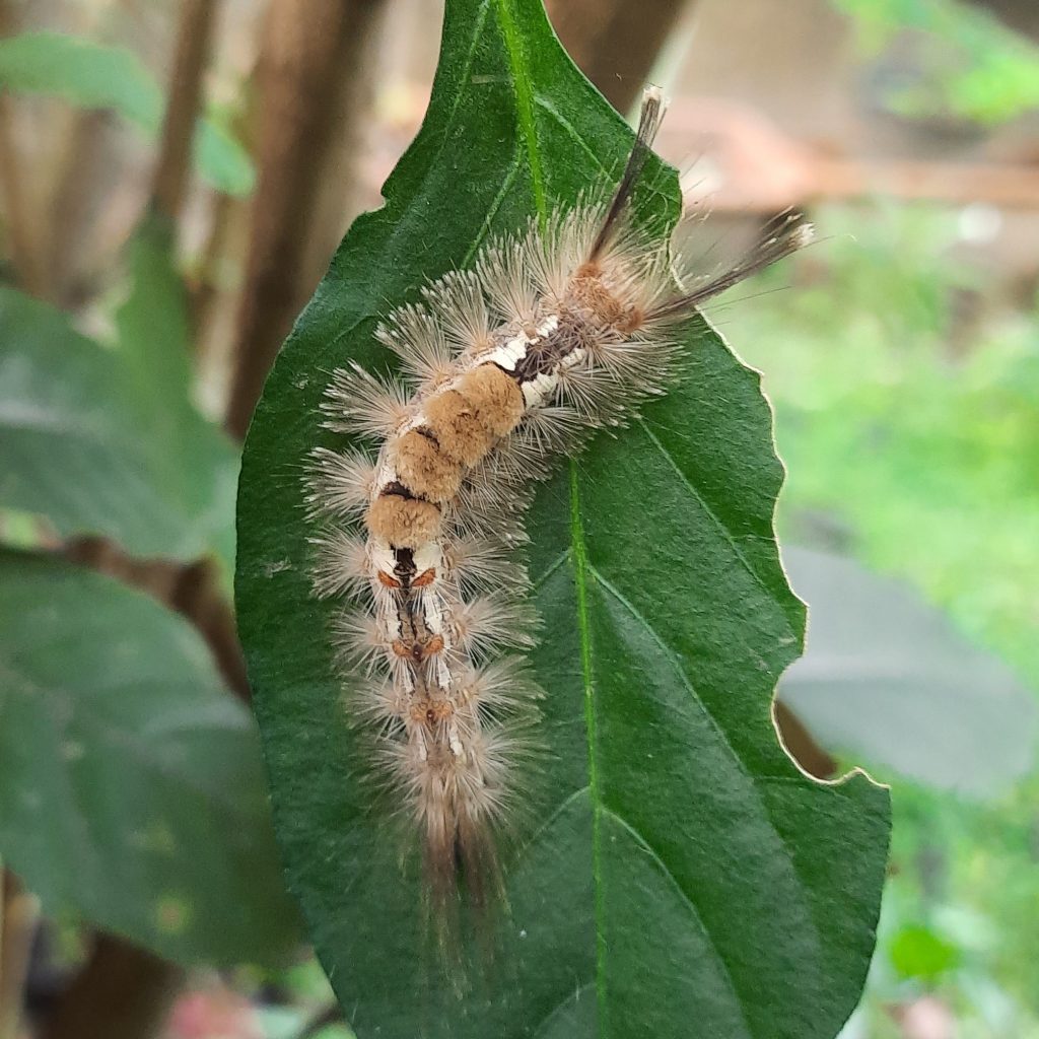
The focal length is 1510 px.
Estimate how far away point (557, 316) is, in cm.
34.0
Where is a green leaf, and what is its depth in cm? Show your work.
Position in the image: (921, 953)
Opposite edges: (891, 945), (958, 963)
Span in pixels = sqrt((958 - 891)**2 + (963 - 945)**2) = 69 px
Real span ~ 2.0 cm
Distance from the camera = focal length * real span / span in pixels = 1510 * 2.0 / 69 = 43.8 cm
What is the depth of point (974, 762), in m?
0.418
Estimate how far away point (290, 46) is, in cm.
36.8
